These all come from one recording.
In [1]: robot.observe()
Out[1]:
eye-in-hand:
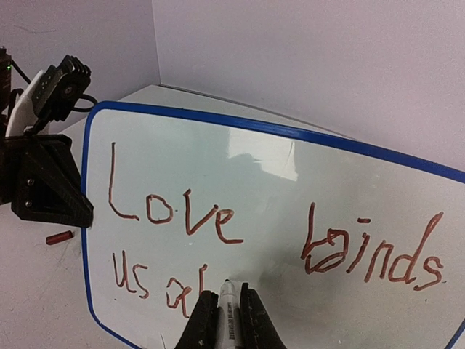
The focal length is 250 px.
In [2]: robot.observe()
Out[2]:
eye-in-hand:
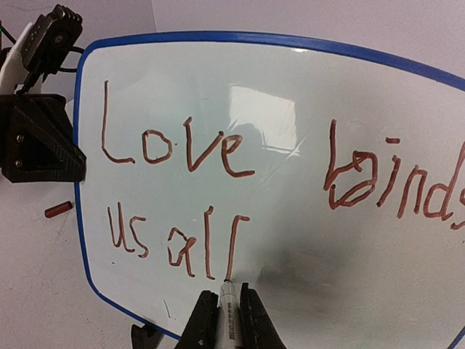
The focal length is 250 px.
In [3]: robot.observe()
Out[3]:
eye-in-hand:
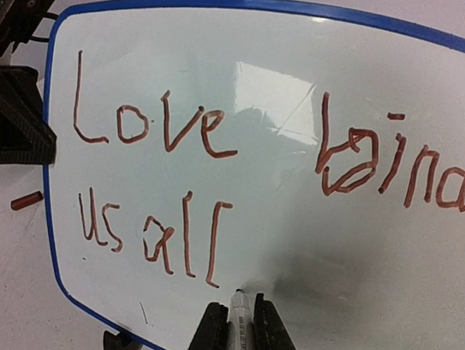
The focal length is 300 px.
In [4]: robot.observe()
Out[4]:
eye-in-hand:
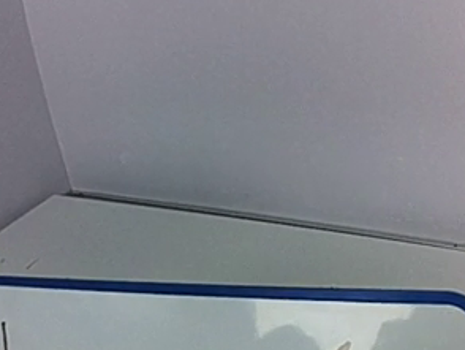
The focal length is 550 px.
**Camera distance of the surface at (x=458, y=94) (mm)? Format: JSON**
{"estimate_mm": 572}

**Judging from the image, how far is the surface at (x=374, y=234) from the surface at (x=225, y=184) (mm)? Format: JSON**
{"estimate_mm": 232}

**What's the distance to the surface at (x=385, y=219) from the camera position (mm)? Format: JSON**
{"estimate_mm": 684}

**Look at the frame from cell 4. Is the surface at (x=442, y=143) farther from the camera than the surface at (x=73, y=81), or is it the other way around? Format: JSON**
{"estimate": "surface at (x=73, y=81)"}

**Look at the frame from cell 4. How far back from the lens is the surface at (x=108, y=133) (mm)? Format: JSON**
{"estimate_mm": 893}

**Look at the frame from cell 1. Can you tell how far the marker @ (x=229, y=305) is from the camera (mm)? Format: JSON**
{"estimate_mm": 85}

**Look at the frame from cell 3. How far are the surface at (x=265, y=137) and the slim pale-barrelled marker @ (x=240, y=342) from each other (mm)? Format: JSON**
{"estimate_mm": 76}

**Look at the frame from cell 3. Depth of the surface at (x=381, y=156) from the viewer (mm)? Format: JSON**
{"estimate_mm": 102}

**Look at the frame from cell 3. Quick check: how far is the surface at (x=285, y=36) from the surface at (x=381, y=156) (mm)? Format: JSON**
{"estimate_mm": 59}

